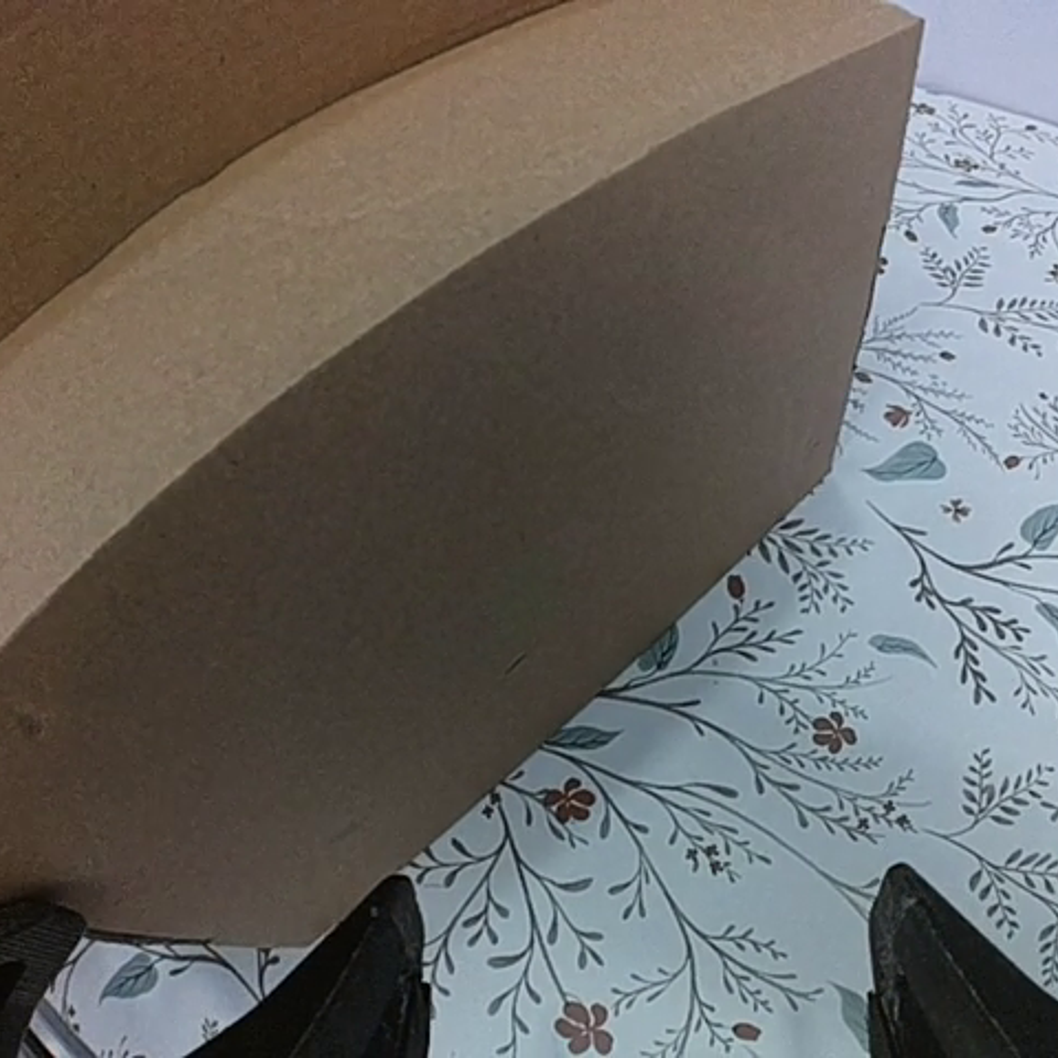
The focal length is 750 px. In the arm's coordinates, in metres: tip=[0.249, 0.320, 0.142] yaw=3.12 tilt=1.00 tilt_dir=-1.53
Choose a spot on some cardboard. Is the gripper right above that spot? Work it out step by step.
Cardboard: pixel (331, 490)
Spot straight below the gripper: (686, 932)
Offset right in the picture ≈ -0.041 m
Offset up in the picture ≈ 0.053 m
Picture right, in the arm's axes = (cos(yaw), sin(yaw)) = (cos(3.12), sin(3.12)) = (-1.000, 0.022)
Picture up, in the arm's axes = (-sin(yaw), cos(yaw)) = (-0.022, -1.000)
Move = offset right × picture right + offset up × picture up = -0.041 × (-1.000, 0.022) + 0.053 × (-0.022, -1.000) = (0.040, -0.054) m
Target = tip + move = (0.249, 0.320) + (0.040, -0.054) = (0.289, 0.266) m
Length of the move = √(0.040² + (-0.054)²) = 0.067 m
Lined up (within 0.02 m)? 0.067 ≥ 0.02, so no
